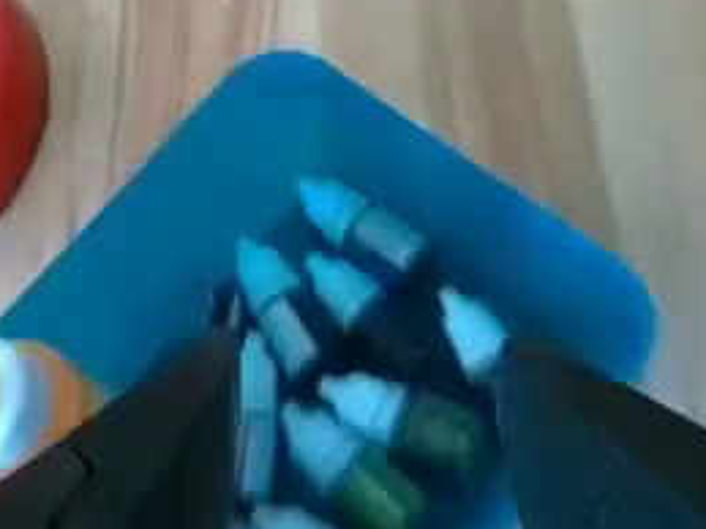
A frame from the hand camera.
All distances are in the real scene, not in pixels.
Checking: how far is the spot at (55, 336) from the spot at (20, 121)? ~106mm
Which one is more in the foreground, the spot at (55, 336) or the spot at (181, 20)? the spot at (55, 336)
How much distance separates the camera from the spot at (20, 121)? ~303mm
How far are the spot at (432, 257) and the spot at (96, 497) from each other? ~206mm
